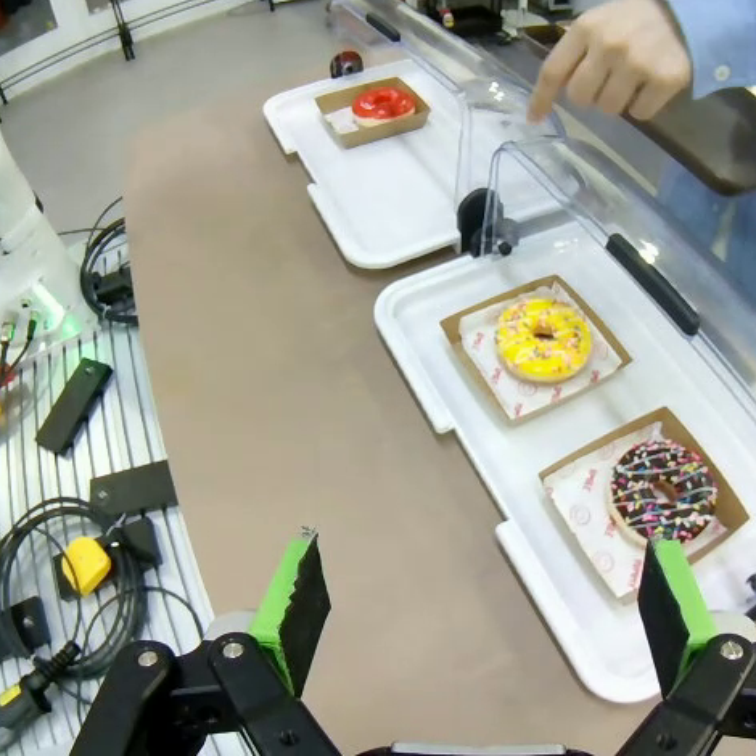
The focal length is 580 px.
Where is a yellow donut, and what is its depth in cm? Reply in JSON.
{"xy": [542, 336], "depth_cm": 55.2}
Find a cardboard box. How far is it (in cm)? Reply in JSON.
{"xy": [328, 103], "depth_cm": 81.9}
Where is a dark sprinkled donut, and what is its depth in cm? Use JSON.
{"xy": [661, 489], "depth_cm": 45.0}
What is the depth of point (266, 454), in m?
0.520
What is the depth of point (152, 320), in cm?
61.2
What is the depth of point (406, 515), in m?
0.488
